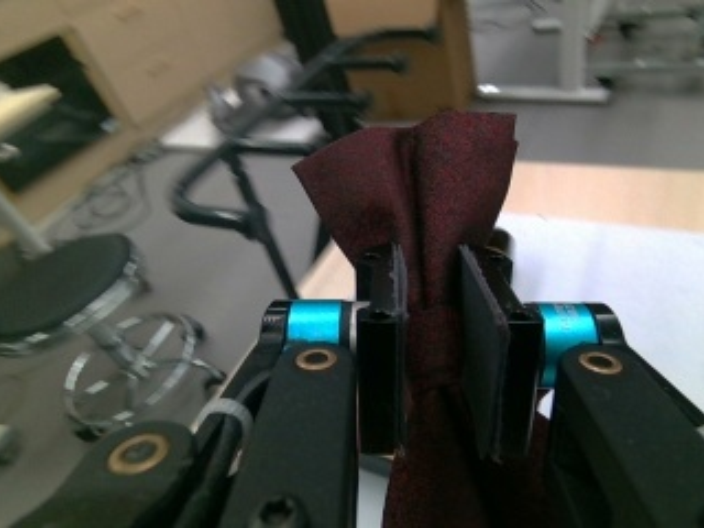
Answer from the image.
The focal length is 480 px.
Query: Is the distance from the camera to the spot at pixel x=38, y=161 smaller than the distance from the camera to the spot at pixel x=526, y=155? Return JSON.
Result: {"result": false}
Query: The spot at pixel x=526, y=155 to the spot at pixel x=212, y=478, how far? (Unit: meters) Return JSON.
Result: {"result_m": 1.70}
Query: Measure the spot at pixel x=564, y=135 to the spot at pixel x=465, y=133, straight line. (Unit: meters) Return JSON.
Result: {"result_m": 1.72}
Query: Given 1 m, is the spot at pixel x=540, y=91 nearer the camera than that? Return JSON.
Result: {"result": false}
Query: what's the real distance the spot at pixel x=540, y=91 to the spot at pixel x=359, y=216
(Unit: meters) Return JSON.
Result: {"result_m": 1.99}
Query: Need the farther of the spot at pixel x=564, y=135 and the spot at pixel x=212, y=478 from the camera. Return JSON.
Result: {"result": "spot at pixel x=564, y=135"}
Query: the depth at the spot at pixel x=359, y=216? (Unit: meters) Return JSON.
Result: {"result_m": 0.12}
Query: Estimate how far from the lens the spot at pixel x=465, y=133 is. (Unit: meters) Return JSON.
Result: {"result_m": 0.12}
